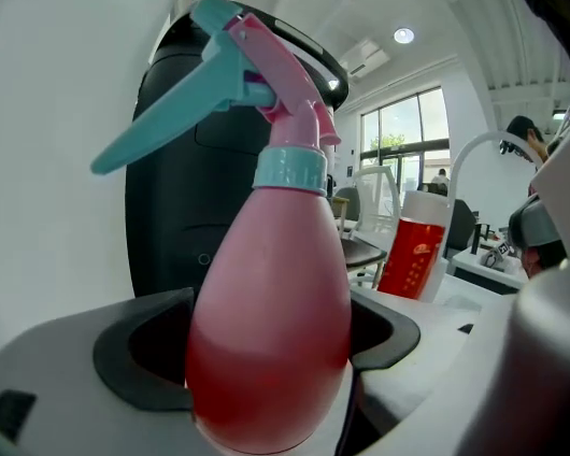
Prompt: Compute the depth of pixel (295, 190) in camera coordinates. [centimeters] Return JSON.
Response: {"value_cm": 7.4}

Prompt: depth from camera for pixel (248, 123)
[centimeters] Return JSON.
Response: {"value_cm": 25.3}

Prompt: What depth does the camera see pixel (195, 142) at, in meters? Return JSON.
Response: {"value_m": 0.214}

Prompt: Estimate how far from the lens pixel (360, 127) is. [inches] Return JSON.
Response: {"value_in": 211.6}

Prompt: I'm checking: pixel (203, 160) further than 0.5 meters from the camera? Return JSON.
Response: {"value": false}

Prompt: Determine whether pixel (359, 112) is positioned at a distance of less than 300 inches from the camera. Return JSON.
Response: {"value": true}

